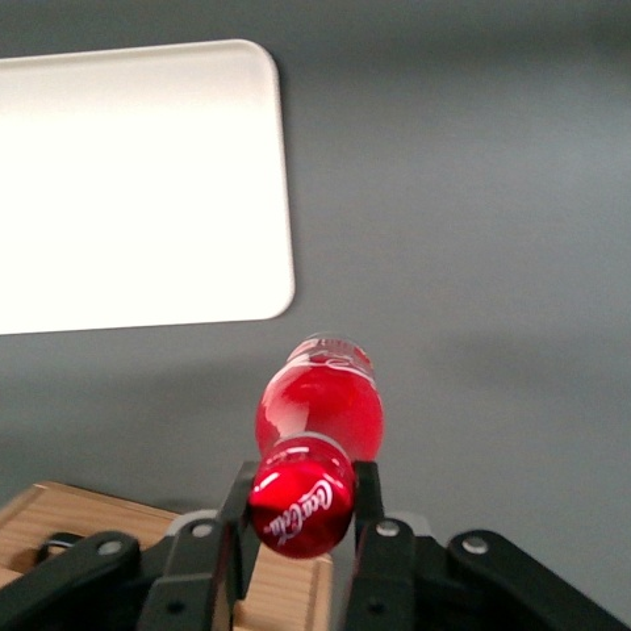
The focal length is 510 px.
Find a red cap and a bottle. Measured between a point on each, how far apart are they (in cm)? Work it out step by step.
Red cap: at (303, 492), depth ~ 12.3 cm
Bottle: at (320, 410), depth ~ 16.9 cm
Difference across the image ~ 1.2 cm
Depth difference = 16.9 - 12.3 = 4.6 cm
Straight-line distance = sqrt(difference across the image**2 + depth difference**2) = sqrt(1.2**2 + 4.6**2) = 4.8 cm
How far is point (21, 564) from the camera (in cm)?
45.2
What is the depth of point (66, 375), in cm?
54.1
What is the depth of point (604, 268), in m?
0.510
